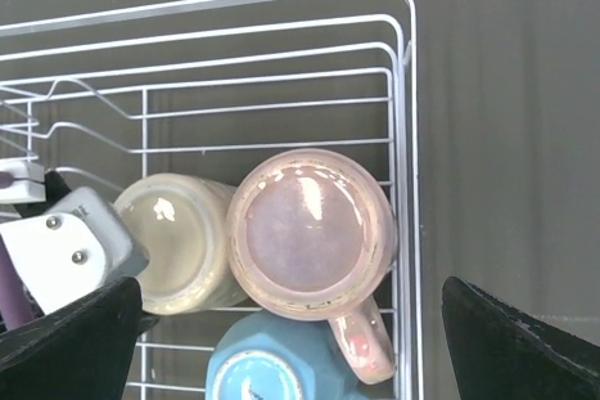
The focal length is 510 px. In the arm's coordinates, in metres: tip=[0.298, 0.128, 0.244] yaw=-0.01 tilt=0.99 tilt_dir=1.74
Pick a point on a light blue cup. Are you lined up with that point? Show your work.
Light blue cup: pixel (282, 382)
Spot straight below the gripper: (341, 279)
Gap right in the image ≈ -0.030 m
Gap up in the image ≈ -0.050 m
Image right, in the arm's axes = (cos(yaw), sin(yaw)) = (cos(-0.01), sin(-0.01)) = (1.000, -0.010)
Image up, in the arm's axes = (-sin(yaw), cos(yaw)) = (0.010, 1.000)
Move = gap right · image right + gap up · image up = -0.030 · (1.000, -0.010) + (-0.050) · (0.010, 1.000) = (-0.030, -0.050) m
Target = tip + move = (0.298, 0.128) + (-0.030, -0.050) = (0.268, 0.078) m
Length of the move = √((-0.030)² + (-0.050)²) = 0.058 m
Lined up (within 0.02 m)? 0.058 ≥ 0.02, so no
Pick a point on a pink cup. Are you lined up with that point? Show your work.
Pink cup: pixel (312, 230)
Spot straight below the gripper: (341, 279)
Gap right in the image ≈ -0.014 m
Gap up in the image ≈ 0.023 m
Image right, in the arm's axes = (cos(yaw), sin(yaw)) = (cos(-0.01), sin(-0.01)) = (1.000, -0.010)
Image up, in the arm's axes = (-sin(yaw), cos(yaw)) = (0.010, 1.000)
Move = gap right · image right + gap up · image up = -0.014 · (1.000, -0.010) + 0.023 · (0.010, 1.000) = (-0.014, 0.023) m
Target = tip + move = (0.298, 0.128) + (-0.014, 0.023) = (0.284, 0.151) m
Length of the move = √((-0.014)² + 0.023²) = 0.027 m
Lined up (within 0.02 m)? 0.027 ≥ 0.02, so no
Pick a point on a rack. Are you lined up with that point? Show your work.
Rack: pixel (204, 102)
Spot straight below the gripper: (341, 279)
Gap right in the image ≈ -0.132 m
Gap up in the image ≈ 0.136 m
Image right, in the arm's axes = (cos(yaw), sin(yaw)) = (cos(-0.01), sin(-0.01)) = (1.000, -0.010)
Image up, in the arm's axes = (-sin(yaw), cos(yaw)) = (0.010, 1.000)
Move = gap right · image right + gap up · image up = -0.132 · (1.000, -0.010) + 0.136 · (0.010, 1.000) = (-0.131, 0.137) m
Target = tip + move = (0.298, 0.128) + (-0.131, 0.137) = (0.167, 0.265) m
Length of the move = √((-0.131)² + 0.137²) = 0.190 m
Lined up (within 0.02 m)? 0.190 ≥ 0.02, so no
